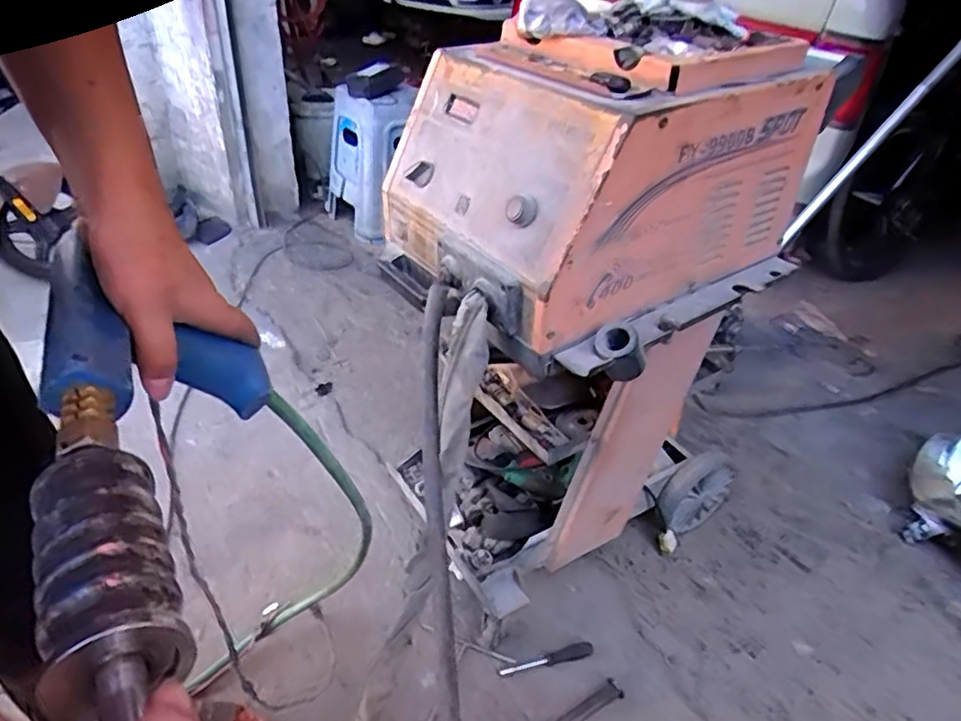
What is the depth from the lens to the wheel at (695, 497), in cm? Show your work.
Opposite edges: (725, 456), (665, 528)
True span across the view: about 18.7 cm
Apparent span = sqrt((725 - 665)^2 + (528 - 456)^2) = 94 px
Focal length: about 640 px
Depth = focal length * true span / apparent span = 640 * 18.7 / 94 = 127.3 cm
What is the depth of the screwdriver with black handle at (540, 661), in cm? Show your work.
Opposite edges: (497, 672), (593, 647)
True span across the view: about 17.0 cm
Apparent span = sqrt((593 - 497)^2 + (672 - 647)^2) = 99 px
Depth = focal length * true span / apparent span = 640 * 17.0 / 99 = 109.9 cm
